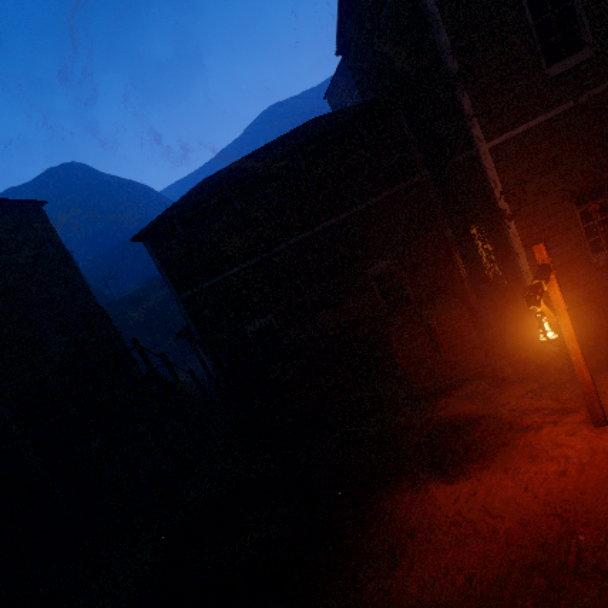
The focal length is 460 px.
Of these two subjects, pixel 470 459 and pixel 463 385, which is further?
pixel 463 385

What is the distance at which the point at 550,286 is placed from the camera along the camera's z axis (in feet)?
24.7

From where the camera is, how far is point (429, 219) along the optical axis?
13104mm

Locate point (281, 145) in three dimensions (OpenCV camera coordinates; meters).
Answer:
(-0.69, -4.49, 13.75)

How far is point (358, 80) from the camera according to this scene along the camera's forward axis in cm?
1998

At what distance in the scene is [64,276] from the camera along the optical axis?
18850 millimetres

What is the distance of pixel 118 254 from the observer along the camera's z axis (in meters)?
68.8

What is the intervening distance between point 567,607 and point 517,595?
0.56m

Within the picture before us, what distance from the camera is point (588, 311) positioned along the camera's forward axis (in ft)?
34.7

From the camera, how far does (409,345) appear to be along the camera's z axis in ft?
38.2

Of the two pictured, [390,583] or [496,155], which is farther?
[496,155]

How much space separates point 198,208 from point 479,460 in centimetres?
978

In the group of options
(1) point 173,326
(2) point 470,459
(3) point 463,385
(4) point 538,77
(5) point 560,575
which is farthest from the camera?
(1) point 173,326

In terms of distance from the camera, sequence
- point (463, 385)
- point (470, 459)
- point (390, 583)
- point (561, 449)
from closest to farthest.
point (390, 583), point (561, 449), point (470, 459), point (463, 385)

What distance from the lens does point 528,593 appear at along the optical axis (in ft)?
18.0

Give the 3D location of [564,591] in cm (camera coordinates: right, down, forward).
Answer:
(315, 350, 533)

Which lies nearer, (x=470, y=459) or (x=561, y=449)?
(x=561, y=449)

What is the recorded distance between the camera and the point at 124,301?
43092 millimetres

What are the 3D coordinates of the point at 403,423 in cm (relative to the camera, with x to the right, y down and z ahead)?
(241, 296, 1096)

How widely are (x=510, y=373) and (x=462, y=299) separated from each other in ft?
11.9

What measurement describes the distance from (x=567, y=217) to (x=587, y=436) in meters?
4.73

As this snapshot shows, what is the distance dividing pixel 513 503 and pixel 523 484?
0.44 metres

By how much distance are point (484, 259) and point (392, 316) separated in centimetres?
292
